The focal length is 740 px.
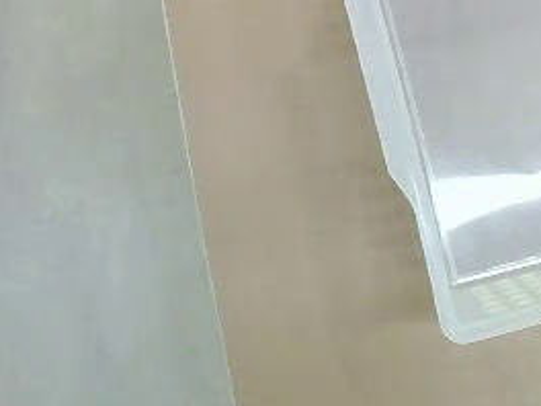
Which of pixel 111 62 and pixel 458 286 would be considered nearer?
pixel 458 286

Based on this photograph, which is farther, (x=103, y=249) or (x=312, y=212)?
(x=103, y=249)

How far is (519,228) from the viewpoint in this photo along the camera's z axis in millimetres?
343

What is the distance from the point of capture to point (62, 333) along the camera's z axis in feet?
4.08

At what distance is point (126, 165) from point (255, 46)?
901 mm

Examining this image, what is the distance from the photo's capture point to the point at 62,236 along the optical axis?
48.95 inches

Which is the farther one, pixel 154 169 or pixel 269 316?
pixel 154 169

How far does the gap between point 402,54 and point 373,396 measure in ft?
0.55

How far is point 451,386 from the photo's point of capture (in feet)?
1.14

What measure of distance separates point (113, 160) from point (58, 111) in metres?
0.14

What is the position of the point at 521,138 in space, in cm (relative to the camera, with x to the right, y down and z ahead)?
(12.0, -3.2, 34.3)

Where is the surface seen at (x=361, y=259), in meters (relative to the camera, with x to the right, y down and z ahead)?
(0.044, 0.027, 0.354)

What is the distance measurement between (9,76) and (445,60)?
3.521 feet

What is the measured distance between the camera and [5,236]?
1256 millimetres

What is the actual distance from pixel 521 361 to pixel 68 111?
3.419 ft

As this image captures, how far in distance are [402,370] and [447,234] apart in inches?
2.74

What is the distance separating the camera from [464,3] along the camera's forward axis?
0.35 m

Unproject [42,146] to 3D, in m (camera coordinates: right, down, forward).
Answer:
(-0.397, -0.099, 1.248)

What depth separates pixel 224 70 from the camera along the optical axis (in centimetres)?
36.3

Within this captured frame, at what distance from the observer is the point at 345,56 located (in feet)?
1.16

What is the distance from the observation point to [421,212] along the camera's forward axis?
28.1cm
